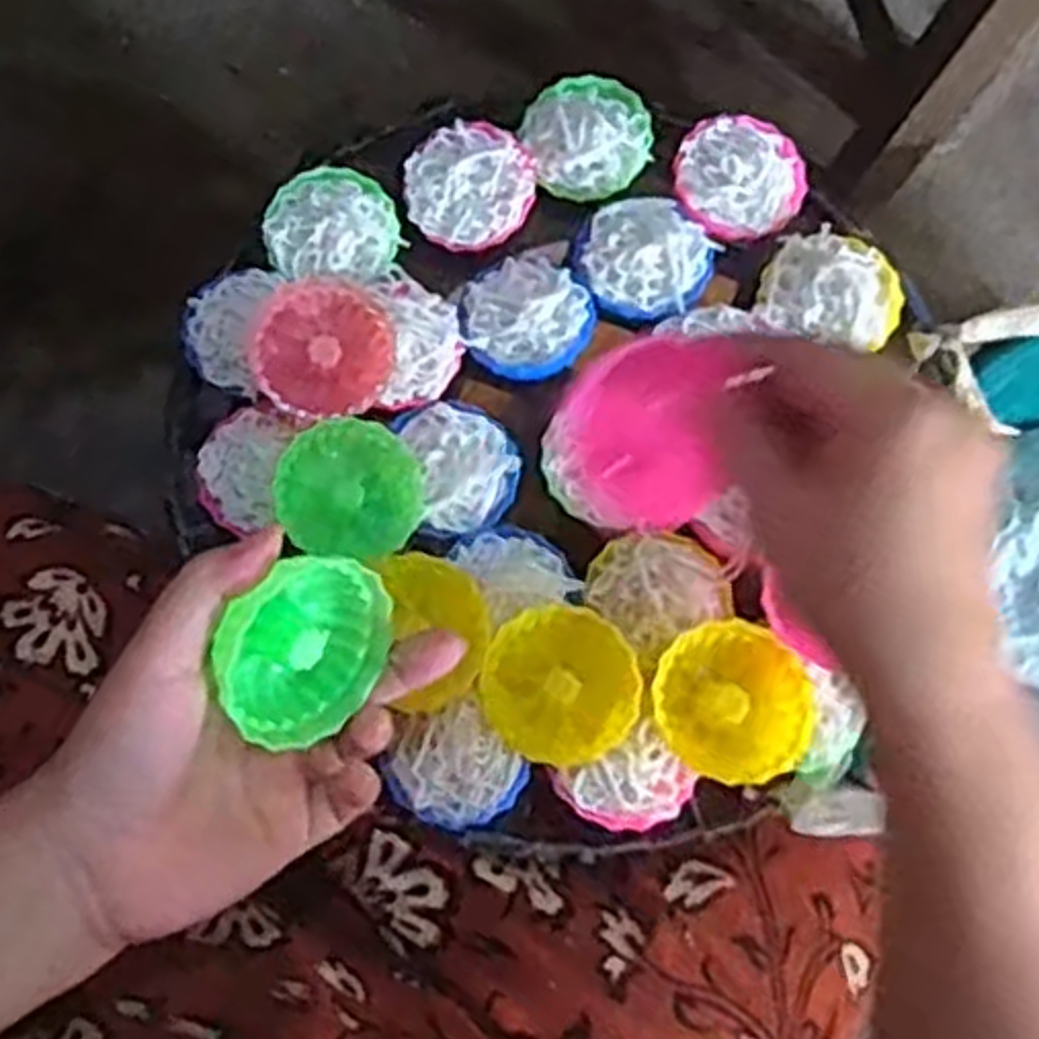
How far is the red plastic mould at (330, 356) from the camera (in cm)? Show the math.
Opposite edges: (246, 353), (396, 353)
Physical span ≈ 6.6 cm
Span in the image = 396 − 246 = 150 px
Focal length ≈ 1220 px
Depth = focal length × physical span ÷ span in the image = 1220 × 6.6 ÷ 150 = 53.7 cm
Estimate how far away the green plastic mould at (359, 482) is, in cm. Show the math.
Opposite edges: (271, 490), (426, 490)
Physical span ≈ 6.6 cm
Span in the image = 426 − 271 = 155 px
Depth = focal length × physical span ÷ span in the image = 1220 × 6.6 ÷ 155 = 51.9 cm
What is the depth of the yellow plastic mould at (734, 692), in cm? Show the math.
Opposite edges: (734, 617), (734, 787)
Physical span ≈ 6.8 cm
Span in the image = 787 − 617 = 170 px
Depth = focal length × physical span ÷ span in the image = 1220 × 6.8 ÷ 170 = 48.8 cm
